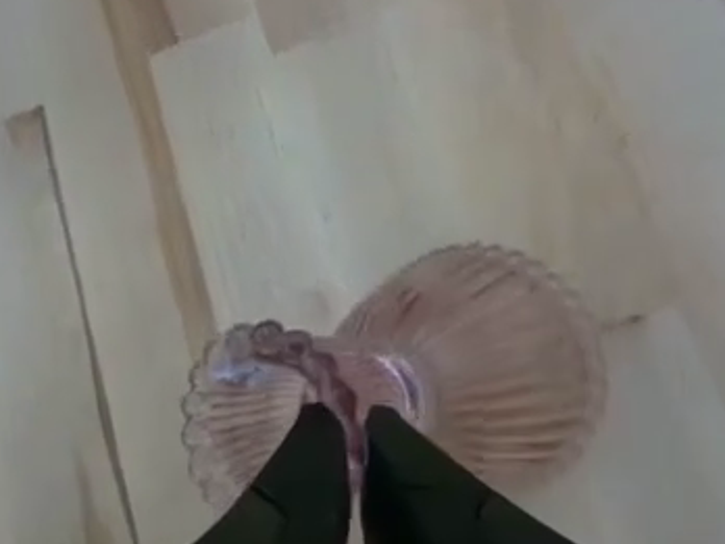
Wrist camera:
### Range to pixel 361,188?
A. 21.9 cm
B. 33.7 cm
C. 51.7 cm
A.

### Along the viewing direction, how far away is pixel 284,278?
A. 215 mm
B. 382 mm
A.

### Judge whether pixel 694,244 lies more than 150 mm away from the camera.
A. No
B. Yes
B.

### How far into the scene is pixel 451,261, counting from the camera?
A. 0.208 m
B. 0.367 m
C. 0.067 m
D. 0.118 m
A.

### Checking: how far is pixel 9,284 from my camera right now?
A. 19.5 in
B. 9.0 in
B.

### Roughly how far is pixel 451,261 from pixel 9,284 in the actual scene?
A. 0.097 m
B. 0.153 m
B.

